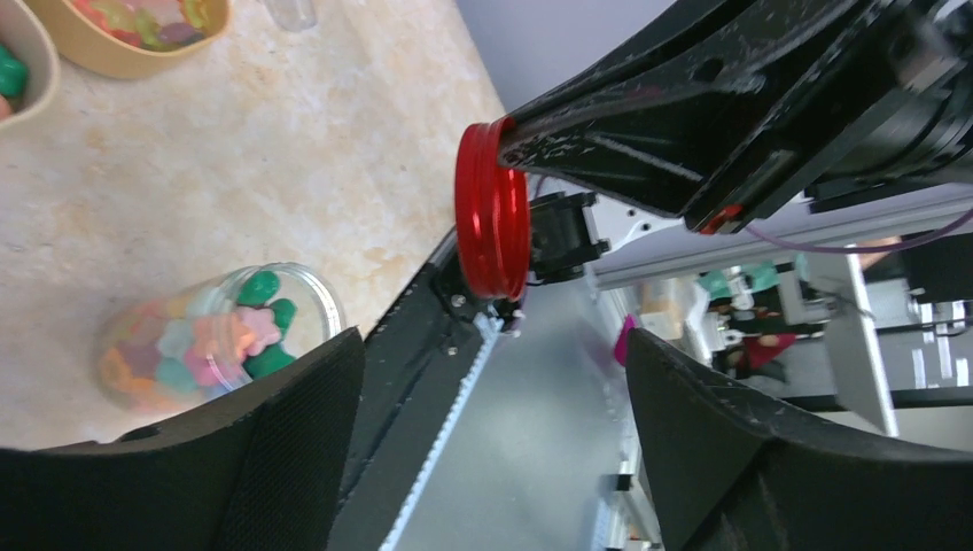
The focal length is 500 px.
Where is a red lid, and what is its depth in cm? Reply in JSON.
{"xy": [491, 186], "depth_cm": 15.5}
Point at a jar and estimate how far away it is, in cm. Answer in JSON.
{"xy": [197, 341], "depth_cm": 20.5}
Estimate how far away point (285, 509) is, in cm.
8.9
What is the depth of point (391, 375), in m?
0.427
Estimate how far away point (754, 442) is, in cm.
7.4
